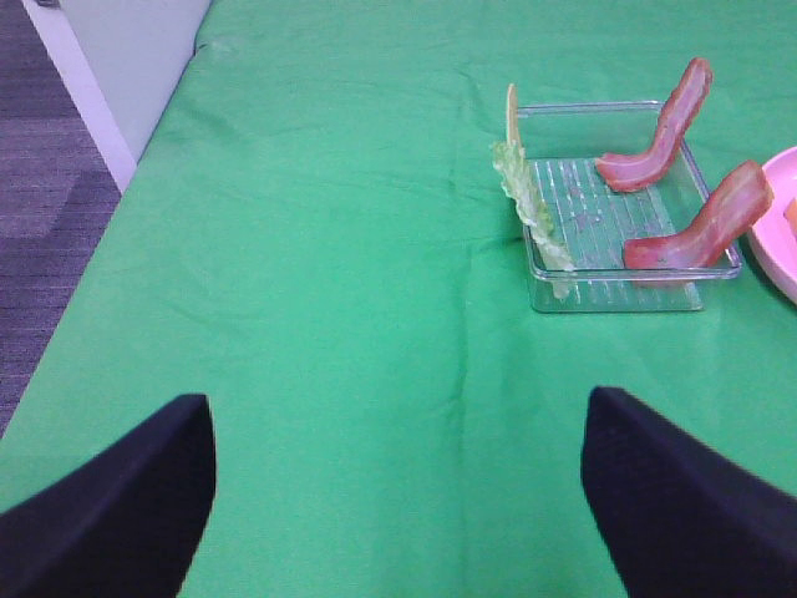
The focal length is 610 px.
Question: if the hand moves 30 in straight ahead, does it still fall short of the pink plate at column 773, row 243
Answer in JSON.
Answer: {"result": false}

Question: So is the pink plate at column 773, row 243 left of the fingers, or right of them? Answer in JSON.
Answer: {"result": "right"}

